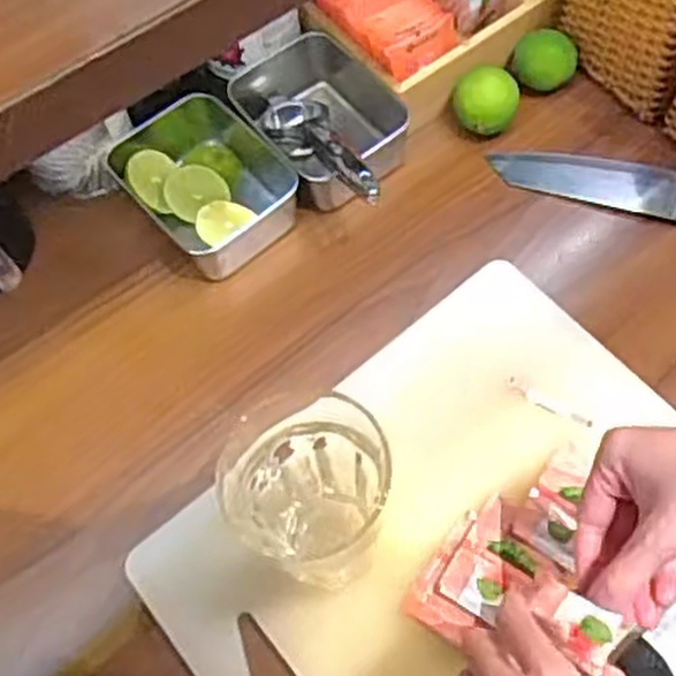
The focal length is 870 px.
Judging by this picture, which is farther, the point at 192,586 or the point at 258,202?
the point at 258,202

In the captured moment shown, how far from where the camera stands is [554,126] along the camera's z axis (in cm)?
70.8

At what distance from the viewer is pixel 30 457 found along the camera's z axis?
0.633m

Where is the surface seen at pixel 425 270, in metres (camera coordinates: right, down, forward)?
(0.070, -0.054, 0.679)

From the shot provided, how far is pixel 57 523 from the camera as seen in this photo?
1.998 feet

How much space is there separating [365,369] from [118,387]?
0.595ft

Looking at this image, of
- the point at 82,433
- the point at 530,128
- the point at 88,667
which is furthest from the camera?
the point at 530,128

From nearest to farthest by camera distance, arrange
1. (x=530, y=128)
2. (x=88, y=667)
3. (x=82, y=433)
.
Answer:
(x=88, y=667) < (x=82, y=433) < (x=530, y=128)

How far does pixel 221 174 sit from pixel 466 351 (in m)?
0.251

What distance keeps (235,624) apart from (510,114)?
17.04 inches

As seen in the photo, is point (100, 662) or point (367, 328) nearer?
point (100, 662)

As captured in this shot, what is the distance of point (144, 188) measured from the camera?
0.691 metres

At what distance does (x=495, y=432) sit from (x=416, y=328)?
0.096m

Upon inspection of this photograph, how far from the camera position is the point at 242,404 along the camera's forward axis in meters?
0.637

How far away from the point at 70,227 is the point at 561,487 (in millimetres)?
433

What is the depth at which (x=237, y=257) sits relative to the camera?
2.244ft

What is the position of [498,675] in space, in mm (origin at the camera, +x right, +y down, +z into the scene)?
(71, 147, 389)

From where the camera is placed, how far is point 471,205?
2.272 feet

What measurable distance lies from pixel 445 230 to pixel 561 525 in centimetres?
25.1

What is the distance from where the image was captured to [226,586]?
574mm

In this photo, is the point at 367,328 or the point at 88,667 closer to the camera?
the point at 88,667

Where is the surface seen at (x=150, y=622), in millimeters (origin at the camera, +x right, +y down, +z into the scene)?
(-116, 177, 574)

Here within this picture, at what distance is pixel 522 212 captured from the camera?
0.685m
